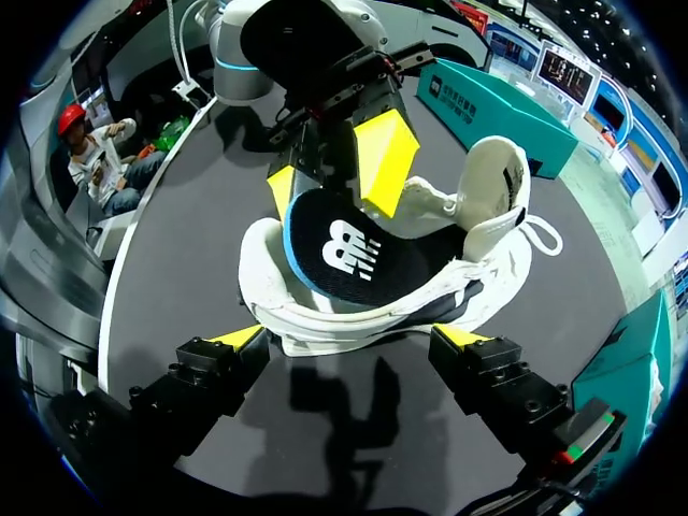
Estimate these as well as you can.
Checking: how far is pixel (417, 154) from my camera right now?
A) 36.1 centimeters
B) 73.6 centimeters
A

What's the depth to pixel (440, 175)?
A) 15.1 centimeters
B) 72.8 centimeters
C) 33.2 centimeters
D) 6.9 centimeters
C

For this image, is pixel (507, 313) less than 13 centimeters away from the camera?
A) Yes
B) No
B

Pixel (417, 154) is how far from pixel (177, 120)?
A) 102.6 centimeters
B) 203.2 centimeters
B

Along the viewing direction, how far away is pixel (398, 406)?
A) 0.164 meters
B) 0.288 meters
A

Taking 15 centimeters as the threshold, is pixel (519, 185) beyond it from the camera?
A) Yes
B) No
B

